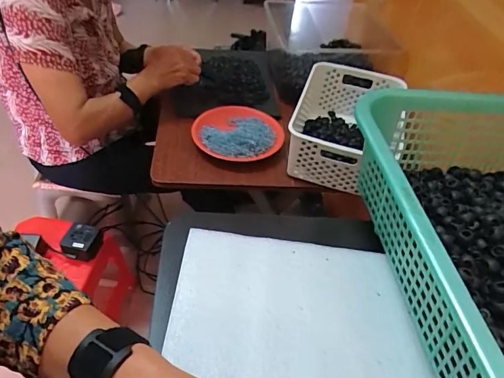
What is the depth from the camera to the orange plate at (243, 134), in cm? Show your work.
Opposite edges: (191, 134), (284, 134)
Real size across the line of sight ≈ 20.2 cm
Size in the image = 284 − 191 = 93 px
Focal length ≈ 380 px
Depth = focal length × real size ÷ size in the image = 380 × 20.2 ÷ 93 = 82.5 cm
